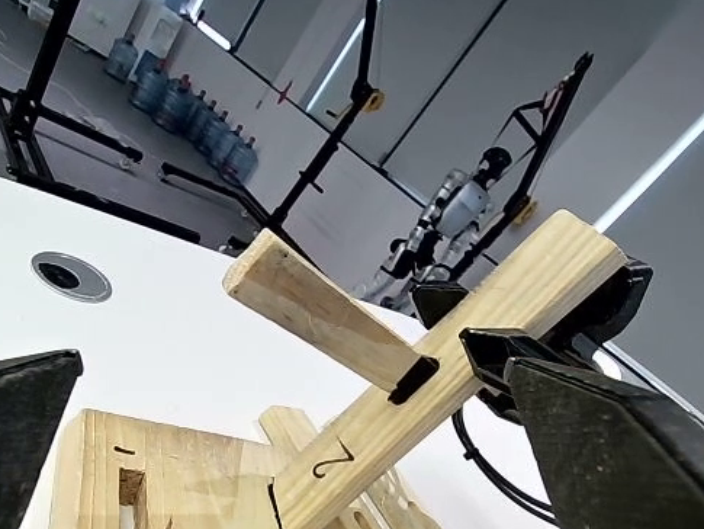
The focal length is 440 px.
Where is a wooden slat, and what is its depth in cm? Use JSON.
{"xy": [286, 279], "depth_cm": 16.3}
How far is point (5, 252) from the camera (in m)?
0.31
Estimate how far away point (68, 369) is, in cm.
9.8
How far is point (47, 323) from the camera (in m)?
0.29
